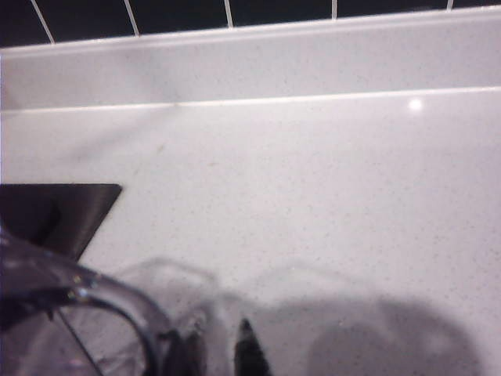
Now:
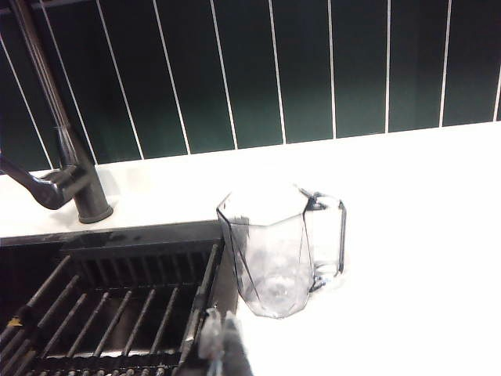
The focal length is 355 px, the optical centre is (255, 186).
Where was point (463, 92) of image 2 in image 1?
out of view
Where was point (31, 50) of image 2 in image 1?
out of view
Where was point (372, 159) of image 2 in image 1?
[407, 68]
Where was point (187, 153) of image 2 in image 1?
[48, 39]
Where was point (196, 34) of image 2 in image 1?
out of view
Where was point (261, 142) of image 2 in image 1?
[184, 22]
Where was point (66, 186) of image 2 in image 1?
out of view
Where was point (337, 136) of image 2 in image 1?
[340, 13]
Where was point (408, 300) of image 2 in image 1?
out of view
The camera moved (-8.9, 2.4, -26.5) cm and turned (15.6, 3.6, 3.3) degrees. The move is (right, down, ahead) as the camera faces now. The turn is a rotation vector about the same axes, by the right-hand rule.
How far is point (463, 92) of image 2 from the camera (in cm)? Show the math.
In image 1: out of view, so can't triangulate
Estimated depth ~ 51.2 cm
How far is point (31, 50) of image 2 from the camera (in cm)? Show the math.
In image 1: out of view, so can't triangulate
Estimated depth ~ 43.8 cm
